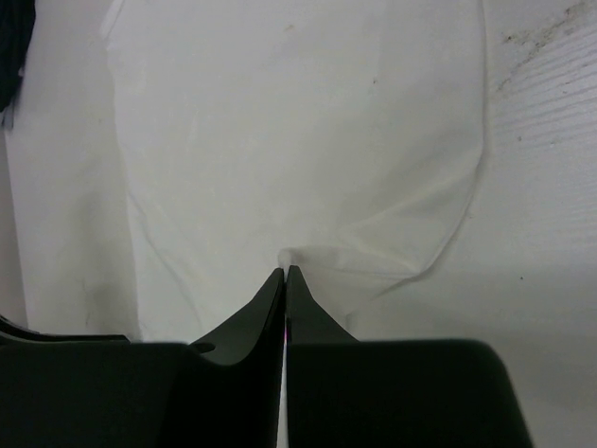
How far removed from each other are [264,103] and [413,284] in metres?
0.15

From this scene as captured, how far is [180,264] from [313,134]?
170 mm

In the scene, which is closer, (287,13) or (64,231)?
(287,13)

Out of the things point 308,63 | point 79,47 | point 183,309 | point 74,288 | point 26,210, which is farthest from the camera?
point 26,210

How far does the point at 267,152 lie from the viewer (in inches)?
9.52

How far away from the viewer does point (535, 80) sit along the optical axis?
0.15 m

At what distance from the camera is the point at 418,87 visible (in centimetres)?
17.6

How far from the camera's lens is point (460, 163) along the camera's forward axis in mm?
166

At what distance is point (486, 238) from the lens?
0.16 metres

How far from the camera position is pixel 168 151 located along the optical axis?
316 mm

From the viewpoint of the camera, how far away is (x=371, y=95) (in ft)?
0.63

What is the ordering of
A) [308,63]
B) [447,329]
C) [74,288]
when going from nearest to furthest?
[447,329] → [308,63] → [74,288]

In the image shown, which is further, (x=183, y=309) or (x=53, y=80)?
(x=53, y=80)

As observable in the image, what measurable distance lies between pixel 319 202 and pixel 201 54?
15.7 cm

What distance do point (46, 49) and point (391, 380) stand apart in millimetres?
626

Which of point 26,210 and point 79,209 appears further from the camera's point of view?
point 26,210

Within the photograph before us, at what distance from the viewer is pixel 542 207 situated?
0.15m

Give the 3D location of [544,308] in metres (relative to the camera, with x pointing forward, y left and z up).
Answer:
(0.148, -0.099, -0.034)

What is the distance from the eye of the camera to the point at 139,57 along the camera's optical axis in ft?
1.11

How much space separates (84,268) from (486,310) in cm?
45.4

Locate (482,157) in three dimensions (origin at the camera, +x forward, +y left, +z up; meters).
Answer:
(0.160, -0.080, 0.029)

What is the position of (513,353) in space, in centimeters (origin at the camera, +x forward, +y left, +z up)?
(15.6, -9.2, -5.5)

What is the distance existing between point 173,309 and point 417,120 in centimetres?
25.6
